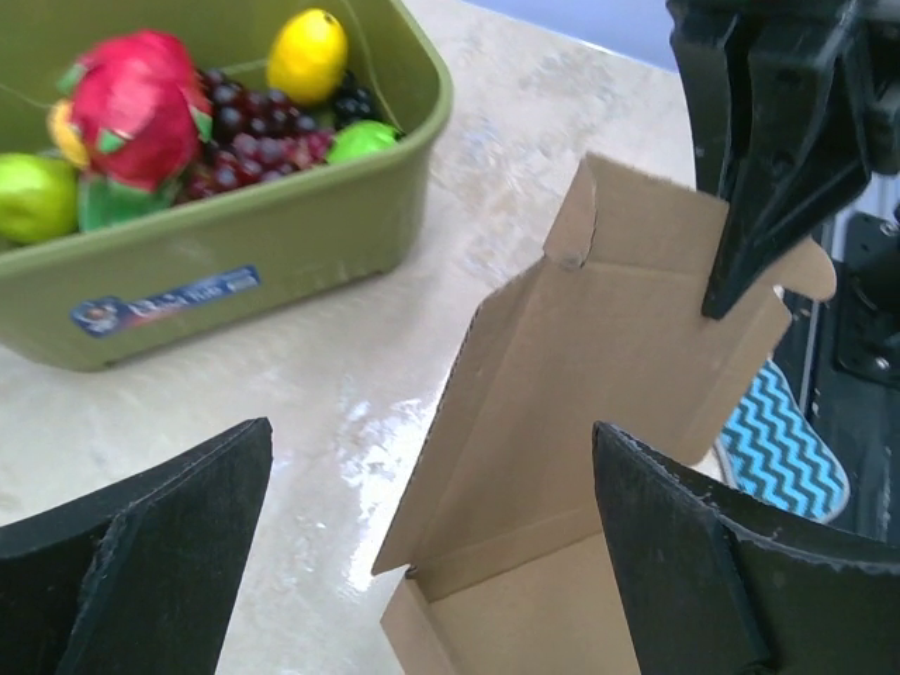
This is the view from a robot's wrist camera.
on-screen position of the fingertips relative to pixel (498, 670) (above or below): above
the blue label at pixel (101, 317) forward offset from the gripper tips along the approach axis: 17.5 centimetres
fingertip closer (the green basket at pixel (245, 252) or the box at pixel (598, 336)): the box
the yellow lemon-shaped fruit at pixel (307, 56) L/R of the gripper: left
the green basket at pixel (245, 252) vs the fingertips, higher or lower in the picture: higher
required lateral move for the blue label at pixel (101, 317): left
